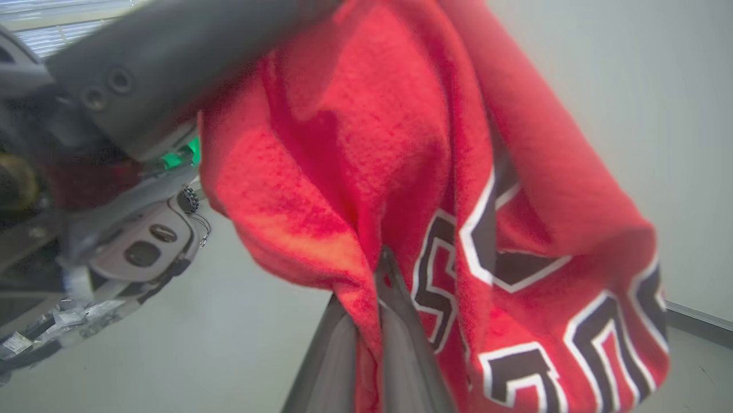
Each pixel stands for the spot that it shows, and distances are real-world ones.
the spot at pixel column 669, row 217 ↔ the spot at pixel column 631, row 38 distance - 12.6 inches
line length the spot at pixel column 621, row 160 to the spot at pixel column 677, row 140 - 3.3 inches
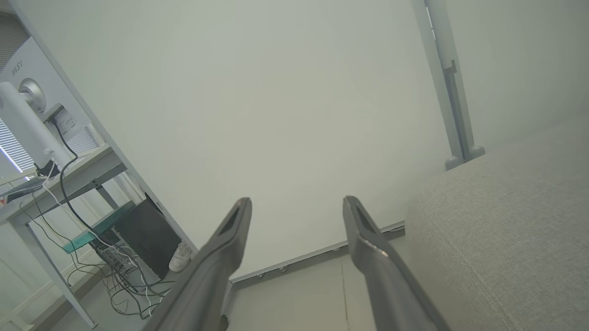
the spot at pixel column 349, row 115 ↔ the spot at pixel column 127, row 123 distance - 27.2 inches
line length the spot at pixel column 445, row 213 to the spot at pixel column 418, row 253 - 3.8 inches
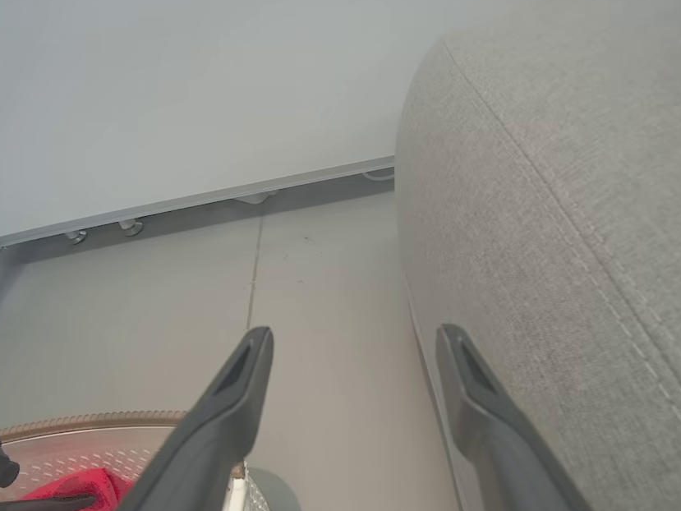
the basket seen at column 93, row 422 ↔ the red garment seen at column 70, row 492 distance - 2.5 inches
line length the spot at pixel column 285, row 501 to the seat seen at column 603, row 262 - 15.5 inches
